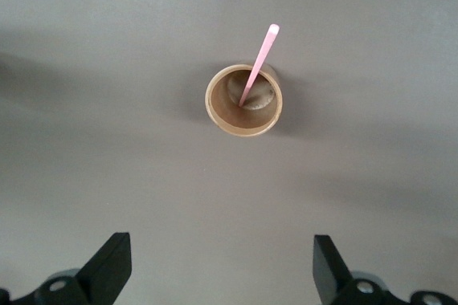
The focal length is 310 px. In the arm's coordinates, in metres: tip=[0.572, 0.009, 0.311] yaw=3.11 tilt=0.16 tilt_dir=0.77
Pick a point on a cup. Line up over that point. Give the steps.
Cup: pixel (251, 119)
Spot straight below the gripper: (259, 121)
Error right in the image ≈ -0.005 m
Error up in the image ≈ 0.015 m
Image right, in the arm's axes = (cos(yaw), sin(yaw)) = (cos(3.11), sin(3.11)) = (-1.000, 0.032)
Image up, in the arm's axes = (-sin(yaw), cos(yaw)) = (-0.032, -1.000)
Move = error right * image right + error up * image up = -0.005 * (-1.000, 0.032) + 0.015 * (-0.032, -1.000) = (0.005, -0.015) m
Target = tip + move = (0.572, 0.009) + (0.005, -0.015) = (0.577, -0.006) m
Distance to move = sqrt(0.005^2 + (-0.015)^2) = 0.016 m
Lined up before moving (within 0.02 m)? 0.016 < 0.02, so yes
